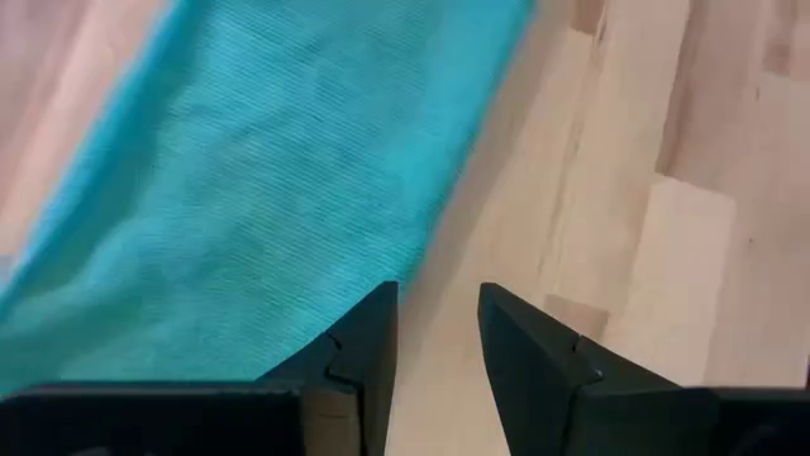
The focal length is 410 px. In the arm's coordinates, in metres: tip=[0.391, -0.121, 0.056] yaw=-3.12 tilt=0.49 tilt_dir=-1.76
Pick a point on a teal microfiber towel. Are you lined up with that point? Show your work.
Teal microfiber towel: at (268, 164)
Going straight down, the gripper lands at: (417, 296)
Error right in the picture ≈ -0.061 m
Error up in the picture ≈ 0.054 m
Picture right, in the arm's axes = (cos(yaw), sin(yaw)) = (cos(-3.12), sin(-3.12)) = (-1.000, -0.022)
Picture up, in the arm's axes = (-sin(yaw), cos(yaw)) = (0.022, -1.000)
Move = error right * picture right + error up * picture up = -0.061 * (-1.000, -0.022) + 0.054 * (0.022, -1.000) = (0.062, -0.053) m
Target = tip + move = (0.391, -0.121) + (0.062, -0.053) = (0.453, -0.174) m
Length of the move = sqrt(0.062^2 + (-0.053)^2) = 0.082 m
Lined up (within 0.02 m)? 0.082 >= 0.02, so no
